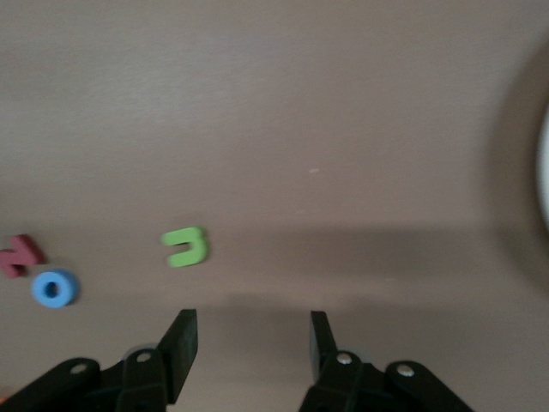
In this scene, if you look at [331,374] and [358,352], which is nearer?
[331,374]

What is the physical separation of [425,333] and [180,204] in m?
0.18

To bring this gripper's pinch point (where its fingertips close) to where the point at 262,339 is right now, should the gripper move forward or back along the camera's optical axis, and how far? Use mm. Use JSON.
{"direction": "forward", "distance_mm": 58}

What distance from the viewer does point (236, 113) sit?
20.4 cm

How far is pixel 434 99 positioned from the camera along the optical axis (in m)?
0.20

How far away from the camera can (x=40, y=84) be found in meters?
0.21

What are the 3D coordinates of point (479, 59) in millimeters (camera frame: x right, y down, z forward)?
(120, -87, 195)

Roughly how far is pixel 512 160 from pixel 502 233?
0.04 meters

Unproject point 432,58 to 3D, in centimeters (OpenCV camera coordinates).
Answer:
(9.3, -8.8, 19.6)

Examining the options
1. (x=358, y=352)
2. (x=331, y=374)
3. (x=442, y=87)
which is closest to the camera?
(x=331, y=374)

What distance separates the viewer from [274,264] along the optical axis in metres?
0.21

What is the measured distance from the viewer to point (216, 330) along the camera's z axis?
22.2 cm

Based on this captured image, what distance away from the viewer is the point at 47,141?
21.0cm

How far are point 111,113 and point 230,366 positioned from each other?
183 millimetres

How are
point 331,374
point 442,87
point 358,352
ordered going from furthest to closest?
point 358,352 → point 442,87 → point 331,374

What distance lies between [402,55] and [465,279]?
14.5 centimetres

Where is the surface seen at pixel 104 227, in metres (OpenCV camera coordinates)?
(-0.113, 0.013, 0.216)

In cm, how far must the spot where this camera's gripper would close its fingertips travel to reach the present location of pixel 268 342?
6.6

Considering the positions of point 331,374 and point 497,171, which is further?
point 497,171

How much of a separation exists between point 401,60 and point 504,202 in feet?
0.35

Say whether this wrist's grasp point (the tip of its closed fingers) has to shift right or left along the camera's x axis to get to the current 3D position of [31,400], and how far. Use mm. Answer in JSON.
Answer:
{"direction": "left", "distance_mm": 59}

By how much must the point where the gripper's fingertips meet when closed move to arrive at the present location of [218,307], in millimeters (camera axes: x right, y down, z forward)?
(-28, 7, 56)

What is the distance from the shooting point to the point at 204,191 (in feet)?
0.69

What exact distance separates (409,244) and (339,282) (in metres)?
0.05

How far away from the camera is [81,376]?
103 mm

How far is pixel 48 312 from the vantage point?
225mm
